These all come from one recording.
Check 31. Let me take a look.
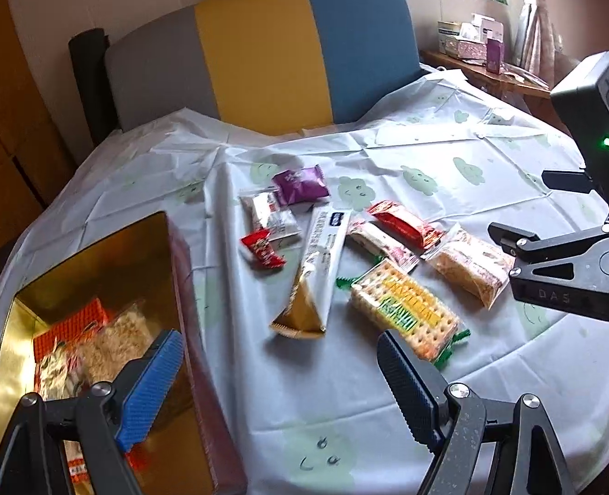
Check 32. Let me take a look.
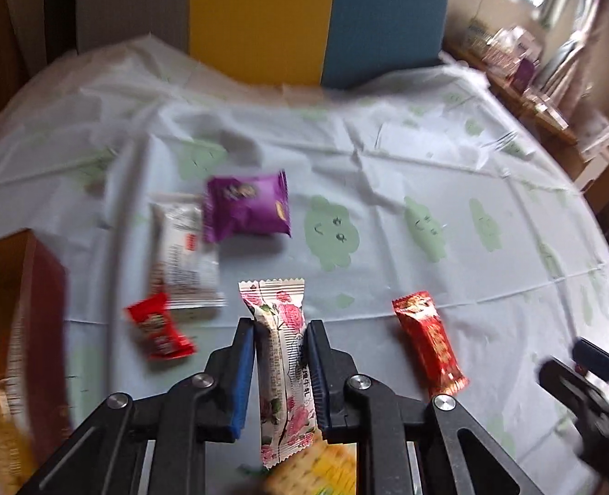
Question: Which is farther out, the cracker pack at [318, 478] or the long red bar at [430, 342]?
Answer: long red bar

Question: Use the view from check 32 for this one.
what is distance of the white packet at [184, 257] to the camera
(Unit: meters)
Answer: 0.171

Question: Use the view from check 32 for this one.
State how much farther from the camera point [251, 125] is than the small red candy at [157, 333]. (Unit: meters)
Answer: 0.133

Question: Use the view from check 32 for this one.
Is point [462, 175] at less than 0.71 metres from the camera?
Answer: yep

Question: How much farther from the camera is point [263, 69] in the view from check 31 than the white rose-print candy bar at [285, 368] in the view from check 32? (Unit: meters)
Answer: 0.667

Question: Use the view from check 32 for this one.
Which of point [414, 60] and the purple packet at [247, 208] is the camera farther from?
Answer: point [414, 60]

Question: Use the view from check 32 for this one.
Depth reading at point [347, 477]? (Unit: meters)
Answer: 0.116

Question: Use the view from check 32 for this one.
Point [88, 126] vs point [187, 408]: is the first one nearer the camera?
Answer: nope

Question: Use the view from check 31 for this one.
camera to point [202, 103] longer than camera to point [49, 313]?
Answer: yep

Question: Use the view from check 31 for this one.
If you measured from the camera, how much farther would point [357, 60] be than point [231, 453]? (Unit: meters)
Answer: 0.642

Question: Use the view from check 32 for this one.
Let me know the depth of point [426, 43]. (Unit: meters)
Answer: 0.628

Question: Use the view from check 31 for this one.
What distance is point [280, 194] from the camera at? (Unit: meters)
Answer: 0.316

